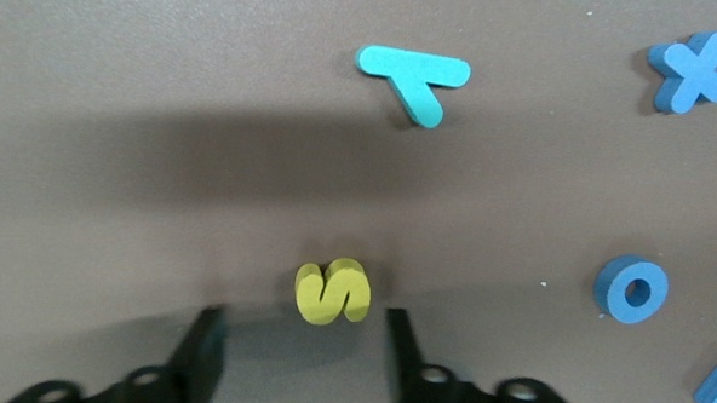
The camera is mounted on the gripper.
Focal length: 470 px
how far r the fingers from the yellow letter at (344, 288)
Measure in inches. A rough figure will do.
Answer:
1 in
